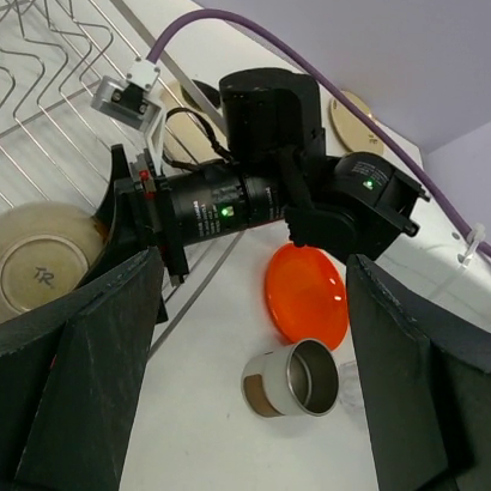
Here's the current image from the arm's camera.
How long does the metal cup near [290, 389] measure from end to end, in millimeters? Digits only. 105
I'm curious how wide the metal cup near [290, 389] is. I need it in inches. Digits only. 2.6
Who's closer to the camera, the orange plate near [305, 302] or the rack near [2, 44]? rack
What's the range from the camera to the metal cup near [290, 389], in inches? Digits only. 18.0
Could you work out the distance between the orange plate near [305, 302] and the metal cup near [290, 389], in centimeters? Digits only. 18.0
